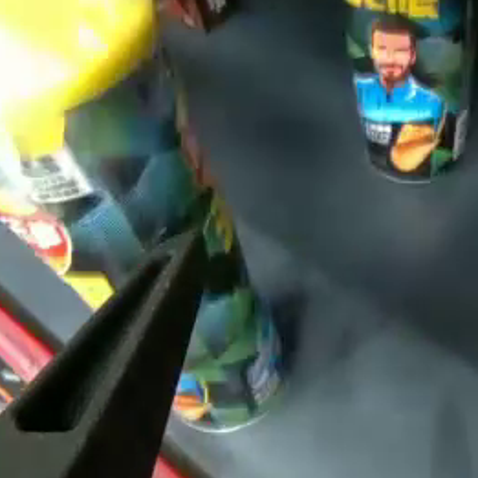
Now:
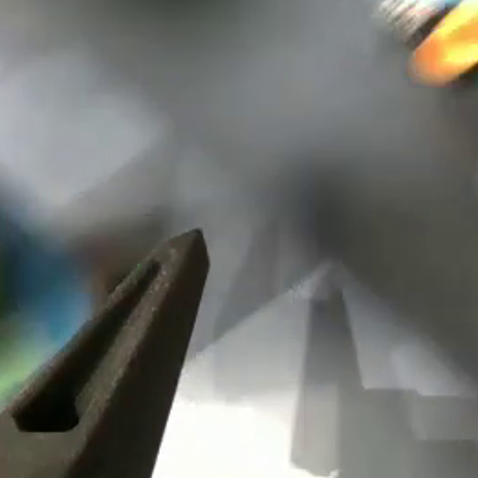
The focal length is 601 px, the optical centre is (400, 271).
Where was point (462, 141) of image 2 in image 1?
[427, 203]
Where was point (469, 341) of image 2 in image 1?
[438, 312]
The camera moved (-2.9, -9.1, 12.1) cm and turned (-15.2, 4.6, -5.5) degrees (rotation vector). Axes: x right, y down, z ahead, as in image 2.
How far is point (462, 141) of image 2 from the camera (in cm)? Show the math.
Match in image 1: (427, 203)
Lens distortion: small
With the camera's turn undone = (427, 203) rotated by (15.2, -4.6, 5.5) degrees = (394, 33)
Shift in y = 33 - 141 = -108 px
Pixels from centre = 33 - 271 = -238 px
Depth = (focal length * move down - pixels from centre * move ahead) / shift = (601 * (-9.1) - (-238) * 12.1) / (-108) = (-5469.1 - (-2879.8)) / (-108) = -2589.3 / (-108) = 24.0 cm
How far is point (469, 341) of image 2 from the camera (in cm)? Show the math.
Match in image 1: (438, 312)
Lens distortion: small
With the camera's turn undone = (438, 312) rotated by (15.2, -4.6, 5.5) degrees = (393, 152)
Shift in y = 152 - 341 = -189 px
Pixels from centre = 152 - 271 = -119 px
Depth = (focal length * move down - pixels from centre * move ahead) / shift = (601 * (-9.1) - (-119) * 12.1) / (-189) = (-5469.1 - (-1439.9)) / (-189) = -4029.2 / (-189) = 21.3 cm
